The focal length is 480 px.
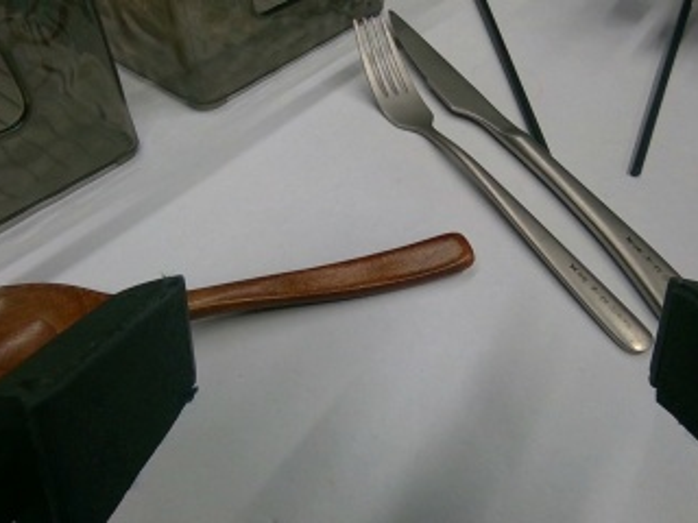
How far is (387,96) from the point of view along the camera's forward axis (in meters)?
0.233

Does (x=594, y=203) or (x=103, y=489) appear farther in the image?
(x=594, y=203)

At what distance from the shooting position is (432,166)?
0.209 metres

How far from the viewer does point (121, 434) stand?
0.070 meters

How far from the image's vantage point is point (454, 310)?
0.164 m

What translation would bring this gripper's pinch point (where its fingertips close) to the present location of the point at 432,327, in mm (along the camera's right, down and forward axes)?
(12, 15, 47)

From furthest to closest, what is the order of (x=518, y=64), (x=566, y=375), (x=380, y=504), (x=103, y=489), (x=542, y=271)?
(x=518, y=64), (x=542, y=271), (x=566, y=375), (x=380, y=504), (x=103, y=489)

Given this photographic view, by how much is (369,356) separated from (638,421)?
8.7cm

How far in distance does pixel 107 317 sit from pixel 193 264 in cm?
9.7

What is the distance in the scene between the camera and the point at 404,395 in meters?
0.144

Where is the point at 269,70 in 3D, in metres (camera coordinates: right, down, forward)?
(-0.039, -0.095, 0.239)

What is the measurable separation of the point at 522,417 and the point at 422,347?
1.47 inches

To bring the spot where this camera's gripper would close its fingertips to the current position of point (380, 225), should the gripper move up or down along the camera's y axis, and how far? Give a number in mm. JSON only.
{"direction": "up", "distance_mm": 22}

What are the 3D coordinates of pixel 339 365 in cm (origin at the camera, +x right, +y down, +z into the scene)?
(-0.3, 3.3, 14.9)

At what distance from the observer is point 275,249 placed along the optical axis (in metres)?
0.176

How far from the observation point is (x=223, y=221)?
0.182 metres

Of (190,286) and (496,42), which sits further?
(496,42)

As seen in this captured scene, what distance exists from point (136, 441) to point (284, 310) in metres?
0.088

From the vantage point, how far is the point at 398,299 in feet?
0.543

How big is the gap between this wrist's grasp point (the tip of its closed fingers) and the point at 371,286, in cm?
5.0

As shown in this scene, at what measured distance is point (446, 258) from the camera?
169 mm

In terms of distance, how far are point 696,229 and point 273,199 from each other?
0.181m

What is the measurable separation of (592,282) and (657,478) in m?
0.068

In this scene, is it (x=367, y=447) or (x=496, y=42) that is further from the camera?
(x=496, y=42)

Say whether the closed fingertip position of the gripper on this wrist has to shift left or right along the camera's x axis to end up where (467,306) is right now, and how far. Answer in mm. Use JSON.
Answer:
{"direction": "right", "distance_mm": 25}

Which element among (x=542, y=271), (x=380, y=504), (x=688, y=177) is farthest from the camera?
(x=688, y=177)

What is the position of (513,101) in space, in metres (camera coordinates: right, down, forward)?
(0.087, -0.085, 0.245)
